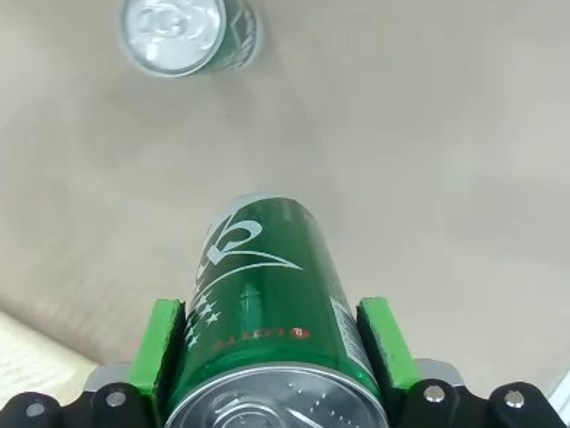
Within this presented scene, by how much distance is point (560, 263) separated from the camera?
14.54 inches

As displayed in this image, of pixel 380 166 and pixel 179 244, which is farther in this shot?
pixel 179 244

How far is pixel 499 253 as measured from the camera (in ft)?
1.222

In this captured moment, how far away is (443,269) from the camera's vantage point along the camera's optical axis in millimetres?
381

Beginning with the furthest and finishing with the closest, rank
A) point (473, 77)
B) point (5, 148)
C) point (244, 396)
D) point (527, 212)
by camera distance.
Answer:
1. point (5, 148)
2. point (527, 212)
3. point (473, 77)
4. point (244, 396)

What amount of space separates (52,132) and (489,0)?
33.8cm

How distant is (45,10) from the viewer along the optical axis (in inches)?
13.81

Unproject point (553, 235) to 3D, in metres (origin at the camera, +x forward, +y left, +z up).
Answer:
(0.364, -0.203, -0.019)

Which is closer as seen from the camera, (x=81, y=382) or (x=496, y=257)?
(x=496, y=257)

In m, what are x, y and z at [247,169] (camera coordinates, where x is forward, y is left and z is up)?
(0.374, 0.027, 0.032)

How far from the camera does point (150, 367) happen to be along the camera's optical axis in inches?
4.35

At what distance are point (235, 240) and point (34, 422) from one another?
0.086 m

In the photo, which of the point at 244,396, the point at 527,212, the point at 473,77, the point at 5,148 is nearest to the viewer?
the point at 244,396

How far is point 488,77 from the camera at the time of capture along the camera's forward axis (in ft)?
1.101

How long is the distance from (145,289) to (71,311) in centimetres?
7.8

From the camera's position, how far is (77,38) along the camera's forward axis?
0.356 metres

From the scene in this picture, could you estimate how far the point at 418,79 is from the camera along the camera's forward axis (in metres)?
0.342

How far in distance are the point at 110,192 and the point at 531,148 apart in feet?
1.033

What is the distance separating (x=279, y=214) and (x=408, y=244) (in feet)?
0.722

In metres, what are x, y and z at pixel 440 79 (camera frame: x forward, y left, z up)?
(0.340, -0.107, 0.090)

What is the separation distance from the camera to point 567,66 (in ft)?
1.071

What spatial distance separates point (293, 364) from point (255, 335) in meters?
0.013
